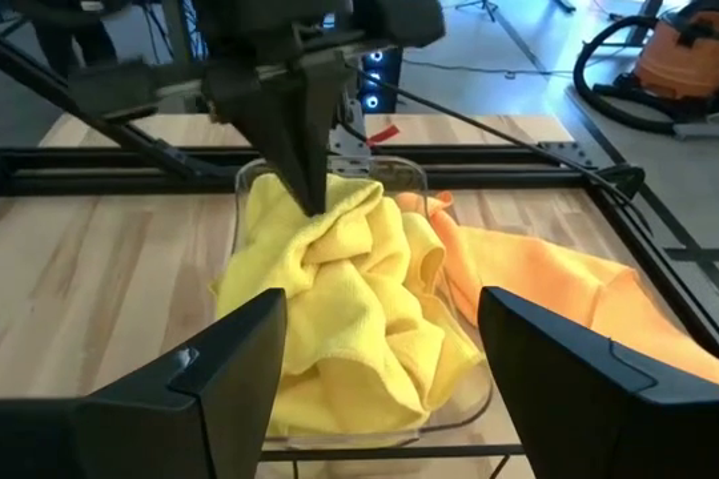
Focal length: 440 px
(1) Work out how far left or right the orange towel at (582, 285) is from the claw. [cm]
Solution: right: 18.6 cm
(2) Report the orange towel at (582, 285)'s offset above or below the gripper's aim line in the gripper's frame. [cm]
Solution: down: 11.4 cm
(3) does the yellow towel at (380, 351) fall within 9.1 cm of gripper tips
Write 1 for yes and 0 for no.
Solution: 0
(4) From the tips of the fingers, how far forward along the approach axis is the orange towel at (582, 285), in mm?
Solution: 236 mm
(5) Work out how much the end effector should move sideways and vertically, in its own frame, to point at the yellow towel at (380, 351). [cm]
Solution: right: 0.3 cm; down: 7.8 cm
